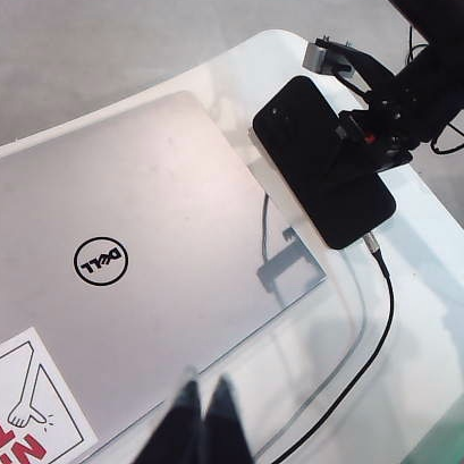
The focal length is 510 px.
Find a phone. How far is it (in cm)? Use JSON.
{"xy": [320, 160], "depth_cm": 49.6}
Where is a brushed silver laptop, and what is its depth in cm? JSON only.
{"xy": [111, 260], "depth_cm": 40.5}
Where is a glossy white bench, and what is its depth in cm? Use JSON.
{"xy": [450, 339], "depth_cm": 50.1}
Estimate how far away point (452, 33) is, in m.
0.386
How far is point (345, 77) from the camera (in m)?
0.479
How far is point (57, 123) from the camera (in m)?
1.237
